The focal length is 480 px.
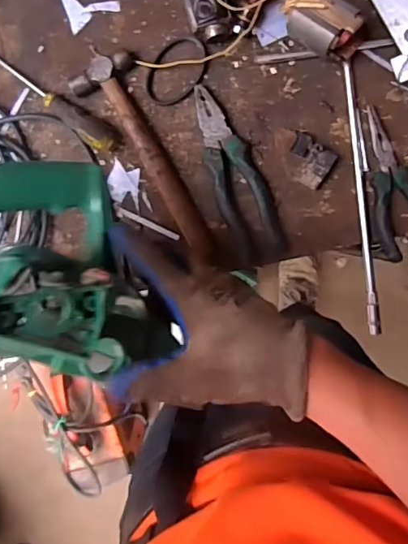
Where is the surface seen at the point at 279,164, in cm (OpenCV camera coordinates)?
(8.1, -11.8, 51.1)

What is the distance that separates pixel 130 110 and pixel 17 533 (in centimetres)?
149.6

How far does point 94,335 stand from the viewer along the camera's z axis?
0.323 m

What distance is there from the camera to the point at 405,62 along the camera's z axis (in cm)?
46.4

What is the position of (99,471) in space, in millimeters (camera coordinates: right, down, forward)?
(-242, 439, 1185)

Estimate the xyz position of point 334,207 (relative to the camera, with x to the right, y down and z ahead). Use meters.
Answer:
(0.136, -0.071, 0.509)

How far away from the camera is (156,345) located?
0.399 metres

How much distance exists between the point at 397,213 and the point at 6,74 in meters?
0.456

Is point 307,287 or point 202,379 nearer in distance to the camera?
point 202,379

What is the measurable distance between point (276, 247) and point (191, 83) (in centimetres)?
20.0

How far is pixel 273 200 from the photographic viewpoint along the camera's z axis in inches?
20.20

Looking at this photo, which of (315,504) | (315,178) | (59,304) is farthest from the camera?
(315,178)

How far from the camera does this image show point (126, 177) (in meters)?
0.527

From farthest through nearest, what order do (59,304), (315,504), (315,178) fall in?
1. (315,178)
2. (315,504)
3. (59,304)

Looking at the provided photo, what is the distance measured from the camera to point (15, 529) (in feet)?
5.130

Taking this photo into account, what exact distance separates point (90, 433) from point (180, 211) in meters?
0.810

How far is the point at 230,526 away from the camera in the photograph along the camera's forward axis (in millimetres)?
375

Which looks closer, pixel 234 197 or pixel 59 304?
pixel 59 304

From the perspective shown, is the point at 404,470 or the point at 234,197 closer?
the point at 404,470

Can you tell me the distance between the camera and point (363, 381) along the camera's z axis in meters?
0.352

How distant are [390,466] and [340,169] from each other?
0.282m

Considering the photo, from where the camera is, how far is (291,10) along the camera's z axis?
44.4 cm

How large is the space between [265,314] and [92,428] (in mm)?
916
